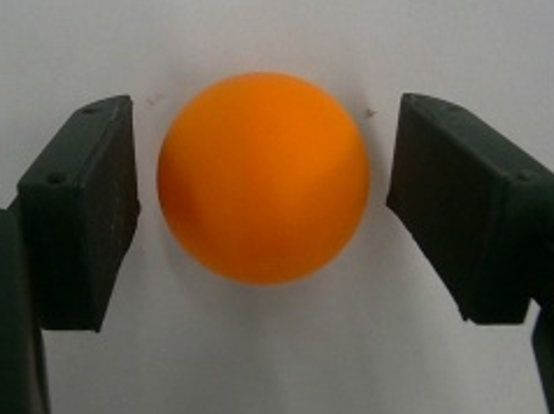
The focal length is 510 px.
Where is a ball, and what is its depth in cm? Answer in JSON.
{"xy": [264, 177], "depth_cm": 8.1}
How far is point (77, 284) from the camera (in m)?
0.071
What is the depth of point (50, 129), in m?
0.117
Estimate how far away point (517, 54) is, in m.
0.122
